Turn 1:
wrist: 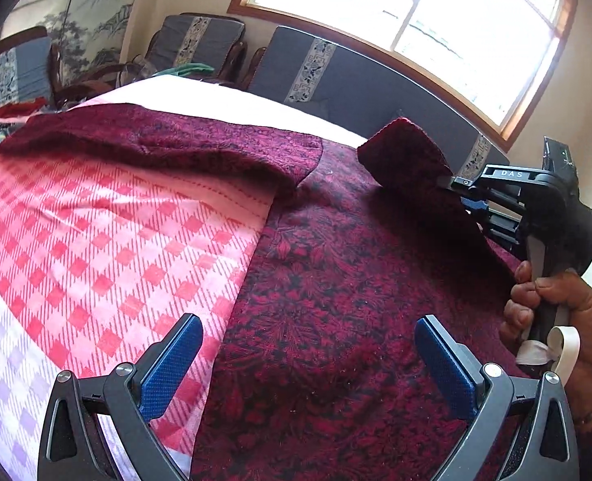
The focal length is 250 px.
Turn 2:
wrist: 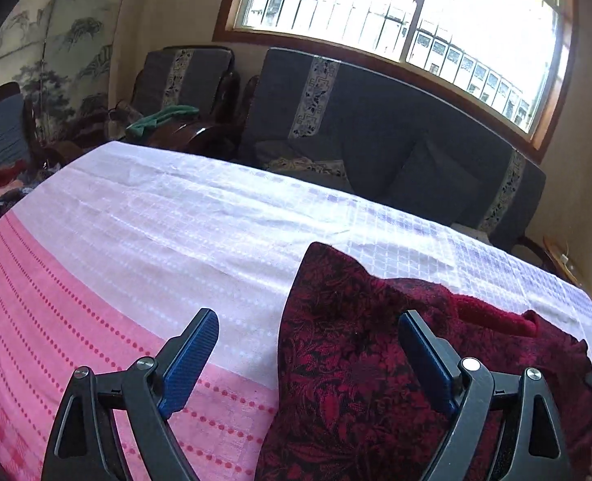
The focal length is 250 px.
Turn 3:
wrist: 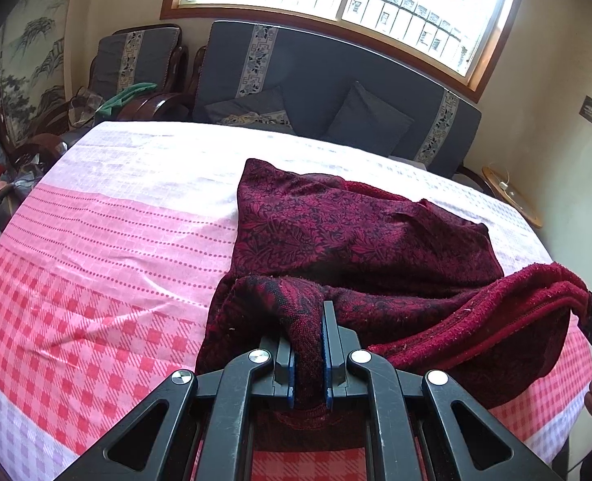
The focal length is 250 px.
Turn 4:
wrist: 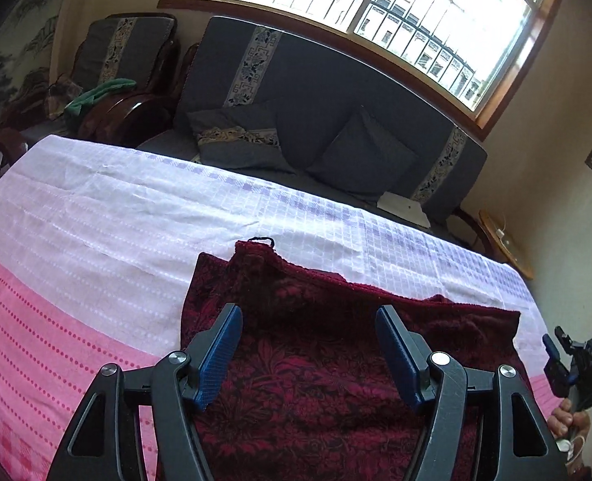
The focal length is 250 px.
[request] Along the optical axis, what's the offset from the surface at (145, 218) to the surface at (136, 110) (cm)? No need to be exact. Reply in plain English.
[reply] Roughly 37 centimeters farther from the camera.
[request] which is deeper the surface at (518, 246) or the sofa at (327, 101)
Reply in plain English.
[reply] The surface at (518, 246), it's more distant.
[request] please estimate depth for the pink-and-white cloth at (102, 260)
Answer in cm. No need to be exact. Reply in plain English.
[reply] Around 19 centimeters.
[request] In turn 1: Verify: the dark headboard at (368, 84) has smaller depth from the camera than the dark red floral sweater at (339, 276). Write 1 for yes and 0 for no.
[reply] 0
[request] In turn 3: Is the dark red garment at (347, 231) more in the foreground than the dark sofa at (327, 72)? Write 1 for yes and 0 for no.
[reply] 1
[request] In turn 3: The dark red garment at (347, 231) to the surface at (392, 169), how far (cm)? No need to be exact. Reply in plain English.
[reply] Estimated: 32 centimeters.
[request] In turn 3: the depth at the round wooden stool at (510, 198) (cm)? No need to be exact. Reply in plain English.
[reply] It's 100 centimeters away.
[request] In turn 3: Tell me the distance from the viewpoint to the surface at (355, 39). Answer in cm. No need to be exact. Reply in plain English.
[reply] 100 centimeters.
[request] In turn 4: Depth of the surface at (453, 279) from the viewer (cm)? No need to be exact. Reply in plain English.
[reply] Maybe 39 centimeters.
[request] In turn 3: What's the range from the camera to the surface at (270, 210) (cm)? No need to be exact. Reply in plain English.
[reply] Close to 26 centimeters.
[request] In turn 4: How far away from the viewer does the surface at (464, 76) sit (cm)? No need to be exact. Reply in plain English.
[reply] It's about 108 centimeters away.
